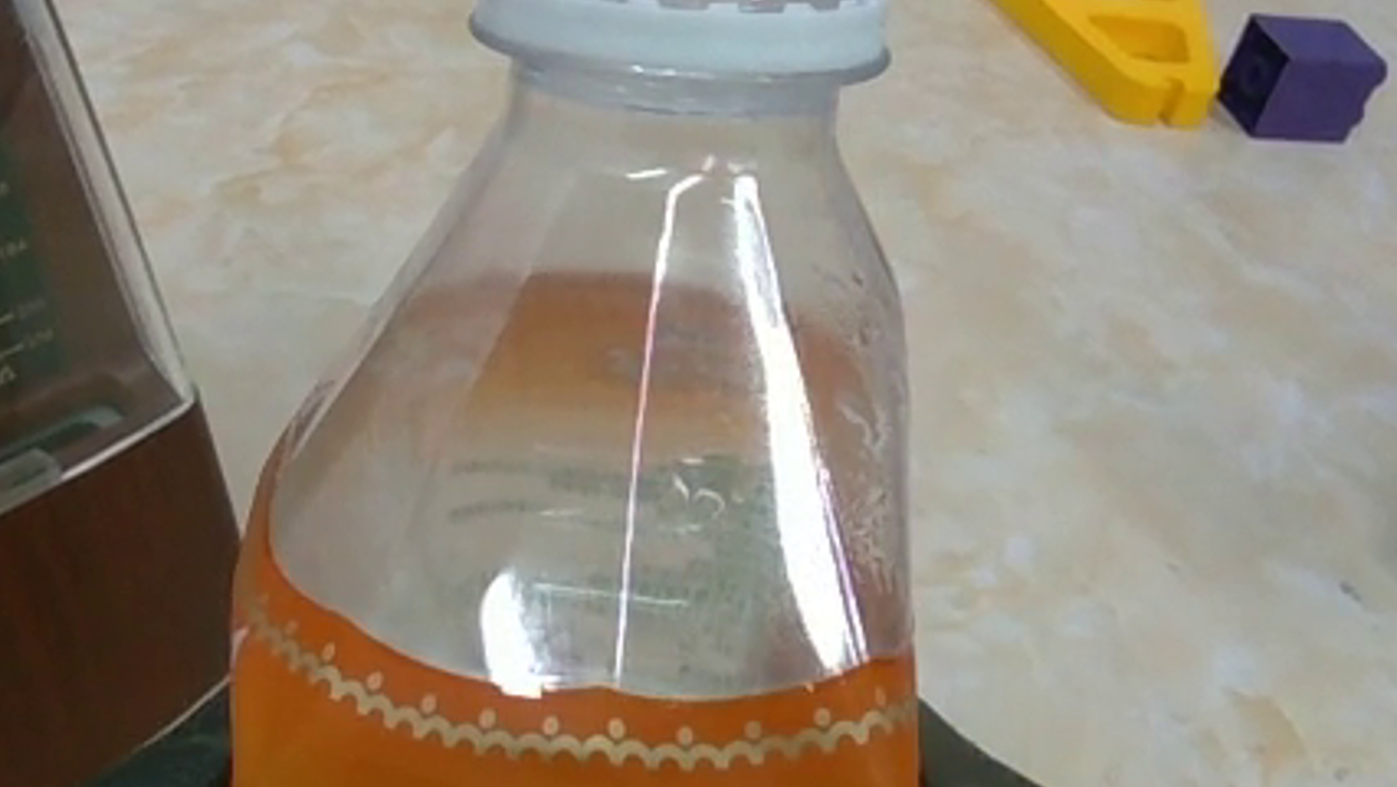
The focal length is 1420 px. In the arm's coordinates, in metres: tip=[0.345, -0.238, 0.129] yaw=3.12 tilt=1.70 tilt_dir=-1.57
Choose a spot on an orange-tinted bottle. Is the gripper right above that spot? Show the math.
Orange-tinted bottle: pixel (572, 683)
Going straight down, the gripper lands at: (574, 669)
Offset right in the image ≈ -0.006 m
Offset up in the image ≈ -0.041 m
Image right, in the arm's axes = (cos(yaw), sin(yaw)) = (cos(3.12), sin(3.12)) = (-1.000, 0.022)
Image up, in the arm's axes = (-sin(yaw), cos(yaw)) = (-0.022, -1.000)
Move = offset right × image right + offset up × image up = -0.006 × (-1.000, 0.022) + (-0.041) × (-0.022, -1.000) = (0.007, 0.041) m
New position = tip + move = (0.345, -0.238) + (0.007, 0.041) = (0.352, -0.197) m
Length of the move = √(0.007² + 0.041²) = 0.042 m
Lined up (within 0.02 m)? 0.042 ≥ 0.02, so no
